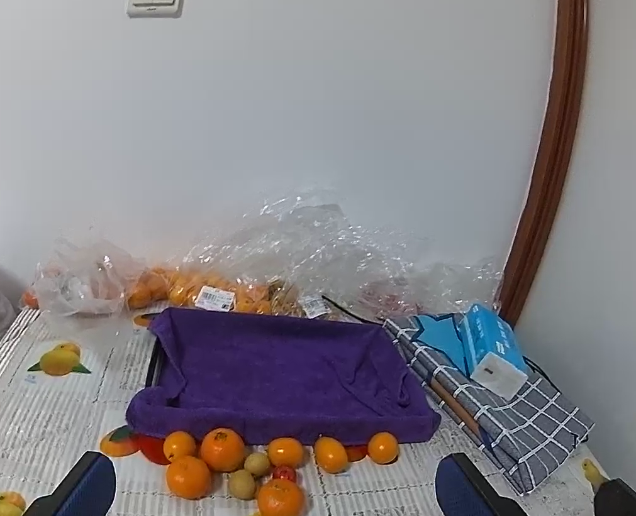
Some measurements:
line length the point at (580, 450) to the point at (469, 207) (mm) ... 509
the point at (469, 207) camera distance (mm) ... 764
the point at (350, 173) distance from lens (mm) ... 687
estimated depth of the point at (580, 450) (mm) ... 449
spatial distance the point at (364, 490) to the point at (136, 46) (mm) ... 706
